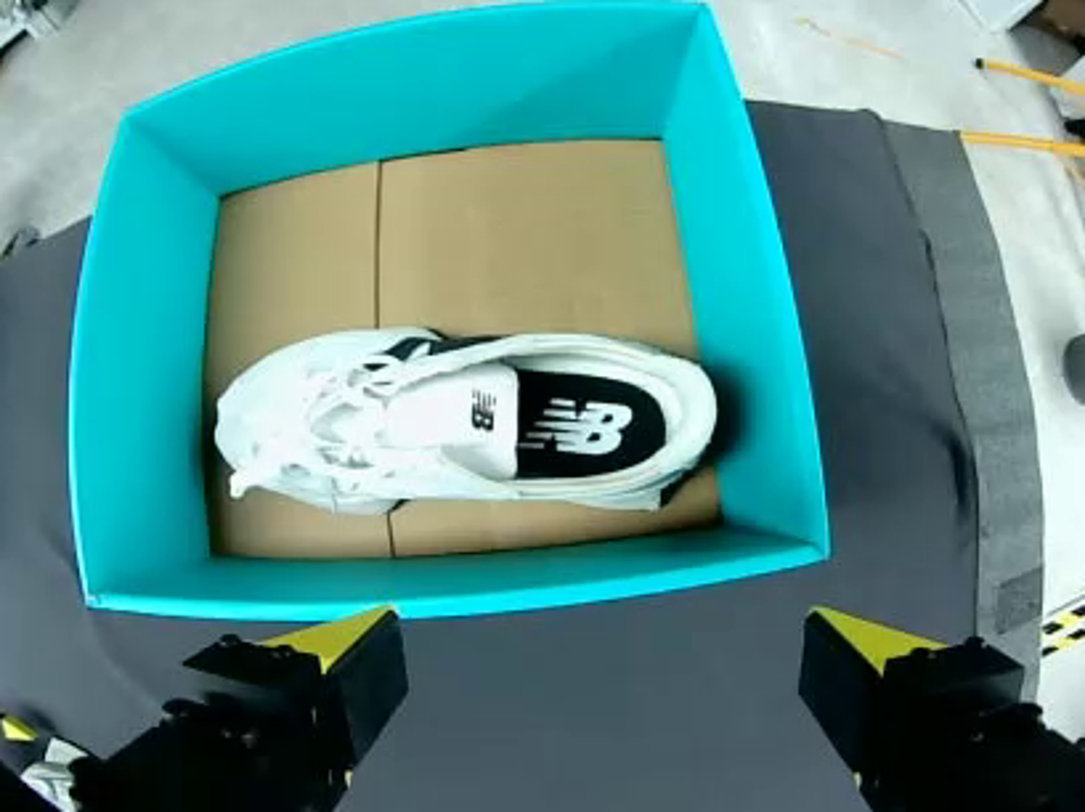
The gripper is over the black insole and must go to the shoe. Which way across the image should it move, right or left?
Left
If a person has spotted the black insole, is looking leftward in the picture the right advice for finding the shoe?
Yes
